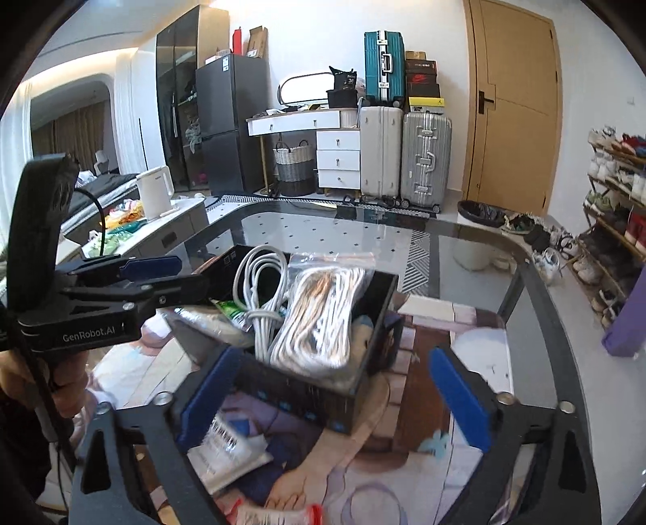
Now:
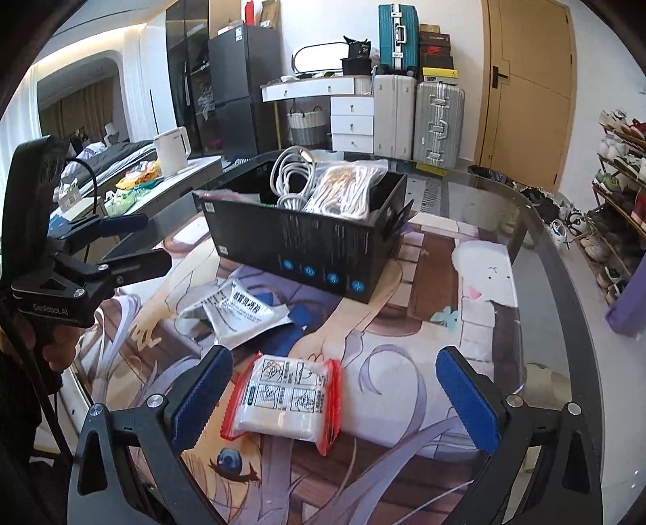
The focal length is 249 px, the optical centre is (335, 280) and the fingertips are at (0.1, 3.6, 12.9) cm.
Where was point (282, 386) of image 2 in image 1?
out of view
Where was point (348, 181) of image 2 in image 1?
[327, 291]
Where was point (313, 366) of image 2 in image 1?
[295, 517]
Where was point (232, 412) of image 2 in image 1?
out of view
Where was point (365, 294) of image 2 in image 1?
[347, 430]
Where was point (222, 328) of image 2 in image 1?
[201, 467]
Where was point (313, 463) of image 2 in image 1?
out of view
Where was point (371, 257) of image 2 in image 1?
[353, 405]
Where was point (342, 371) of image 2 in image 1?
[324, 513]
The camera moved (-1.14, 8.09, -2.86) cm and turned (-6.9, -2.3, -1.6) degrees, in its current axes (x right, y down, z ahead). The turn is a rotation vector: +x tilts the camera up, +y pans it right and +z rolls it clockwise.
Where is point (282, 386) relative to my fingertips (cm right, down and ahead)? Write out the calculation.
In image 1: out of view, so can't triangulate
Depth by eye ≈ 12.9 cm
Right of the camera ≈ -3.0 cm
Down from the camera ≈ 6.0 cm
Offset = (right, down, depth) - fingertips = (-3.0, 6.0, 12.9) - (0.1, 3.6, 12.9) = (-3.1, 2.4, 0.0) cm
If I closed now, would that point be between the fingertips? no
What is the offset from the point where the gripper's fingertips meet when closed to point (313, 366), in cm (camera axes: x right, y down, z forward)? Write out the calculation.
In image 1: (295, 517)
Lens distortion: too large to triangulate
Depth by eye ≈ 14.2 cm
Right of the camera ≈ -1.3 cm
Down from the camera ≈ 5.1 cm
Offset = (right, down, depth) - fingertips = (-1.3, 5.1, 14.2) - (0.1, 3.6, 12.9) = (-1.4, 1.5, 1.3) cm
If I closed now, would that point be between the fingertips? maybe
